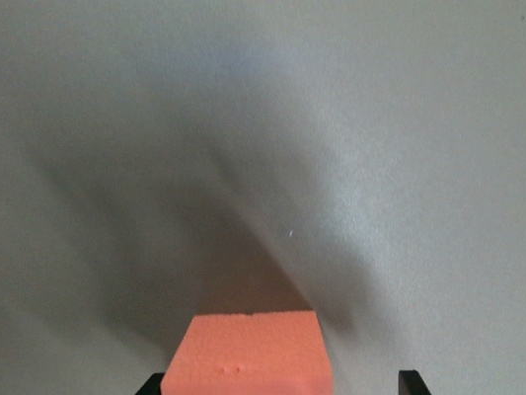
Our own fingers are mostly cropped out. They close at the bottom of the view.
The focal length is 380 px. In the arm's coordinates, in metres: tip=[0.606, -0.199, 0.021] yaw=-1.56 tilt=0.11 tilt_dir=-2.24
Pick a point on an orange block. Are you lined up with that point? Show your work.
Orange block: pixel (251, 390)
Spot straight below the gripper: (287, 377)
Gap right in the picture ≈ -0.013 m
Gap up in the picture ≈ 0.017 m, after correcting for the viewing angle (in raw pixels, the point is below the landing spot)
Picture right, in the arm's axes = (cos(yaw), sin(yaw)) = (cos(-1.56), sin(-1.56)) = (0.011, -1.000)
Picture up, in the arm's axes = (-sin(yaw), cos(yaw)) = (1.000, 0.011)
Move = gap right × picture right + gap up × picture up = -0.013 × (0.011, -1.000) + 0.017 × (1.000, 0.011) = (0.017, 0.013) m
Goal = tip + move = (0.606, -0.199) + (0.017, 0.013) = (0.623, -0.186) m
Length of the move = √(0.017² + 0.013²) = 0.021 m
Lined up (within 0.02 m)? 0.021 ≥ 0.02, so no
